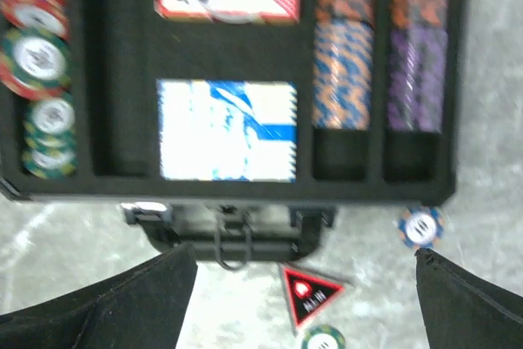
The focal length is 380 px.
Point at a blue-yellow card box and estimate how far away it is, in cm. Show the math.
Pixel: (226, 130)
Edges: (160, 130), (297, 131)
Size in the image = √((297 − 160)² + (131 − 130)²) = 137 px
Real size ≈ 9.3 cm
Depth = focal length × real size ÷ size in the image = 380 × 9.3 ÷ 137 = 25.8 cm
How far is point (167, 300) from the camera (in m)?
0.12
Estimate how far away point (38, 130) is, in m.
0.27
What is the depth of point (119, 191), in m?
0.27
